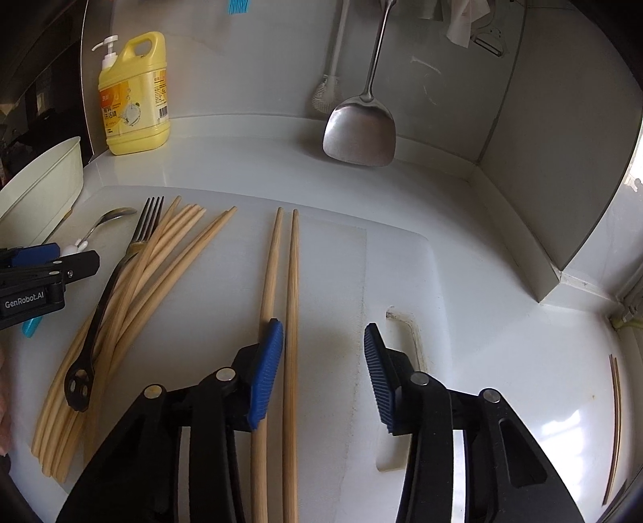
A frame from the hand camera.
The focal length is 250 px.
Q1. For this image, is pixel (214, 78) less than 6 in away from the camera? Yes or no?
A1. no

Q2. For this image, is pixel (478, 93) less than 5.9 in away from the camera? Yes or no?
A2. no

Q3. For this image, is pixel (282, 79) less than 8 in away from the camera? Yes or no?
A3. no

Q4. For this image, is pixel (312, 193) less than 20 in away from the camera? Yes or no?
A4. yes

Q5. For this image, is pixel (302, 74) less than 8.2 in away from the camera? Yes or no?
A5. no

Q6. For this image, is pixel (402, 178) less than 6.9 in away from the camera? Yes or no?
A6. no

